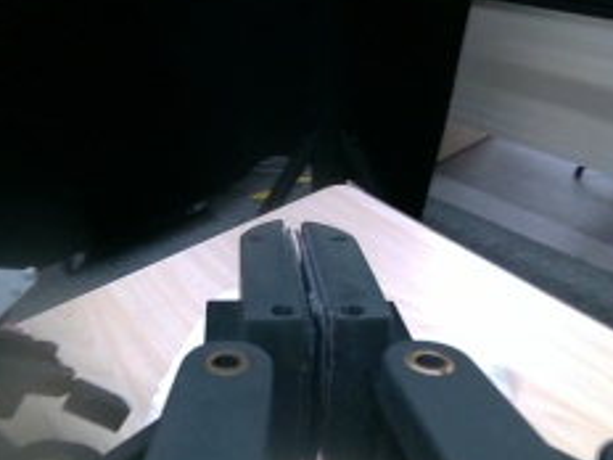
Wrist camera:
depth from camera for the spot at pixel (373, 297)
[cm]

8.6

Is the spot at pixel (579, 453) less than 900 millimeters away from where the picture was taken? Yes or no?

yes

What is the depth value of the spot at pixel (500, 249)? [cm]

163.6

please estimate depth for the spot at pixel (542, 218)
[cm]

175.3

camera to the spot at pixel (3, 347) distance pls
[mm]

330

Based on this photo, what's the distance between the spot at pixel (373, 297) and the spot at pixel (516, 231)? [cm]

171.6

